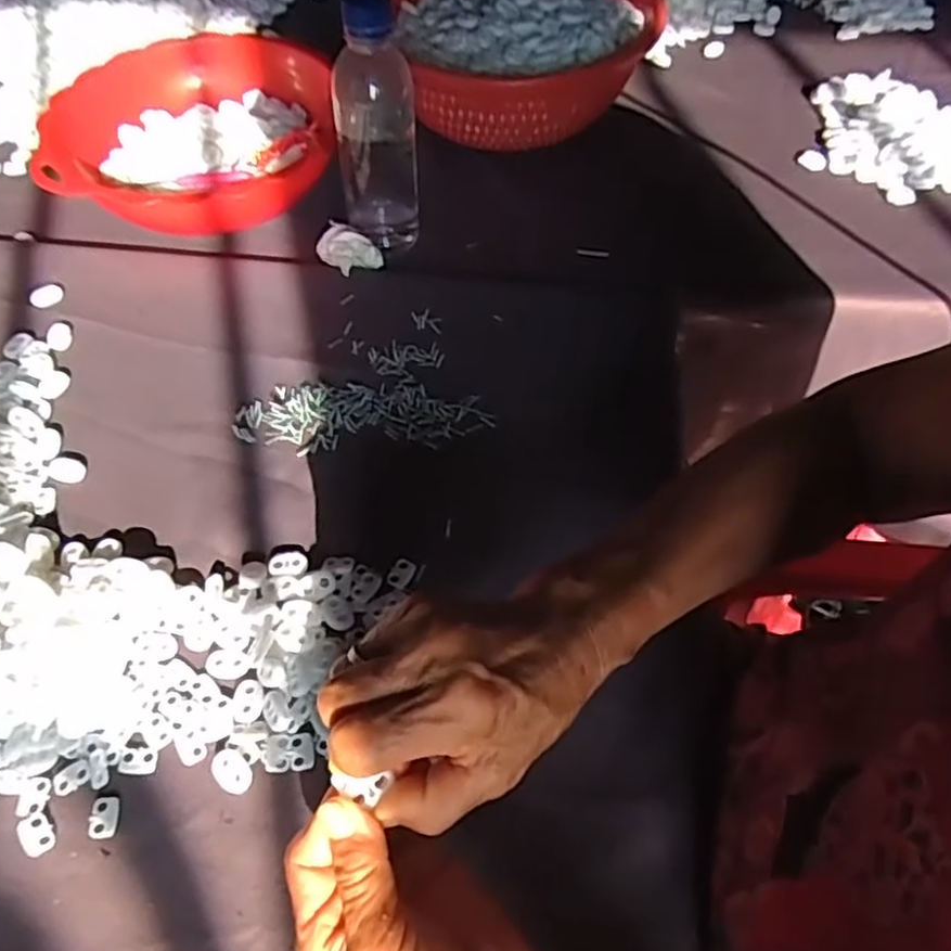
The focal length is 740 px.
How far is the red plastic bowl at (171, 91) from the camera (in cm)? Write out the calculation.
Opposite edges: (37, 142), (336, 142)
Physical size ≈ 25.4 cm
Size in pixels = 336 - 37 = 299 px
Depth = focal length × physical size / size in pixels = 740 × 25.4 / 299 = 62.9 cm
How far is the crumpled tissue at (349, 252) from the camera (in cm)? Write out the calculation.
Opposite edges: (324, 230), (381, 268)
Physical size ≈ 5.4 cm
Size in pixels = √((381 - 324)² + (268 - 230)²) = 69 px
Depth = focal length × physical size / size in pixels = 740 × 5.4 / 69 = 57.9 cm
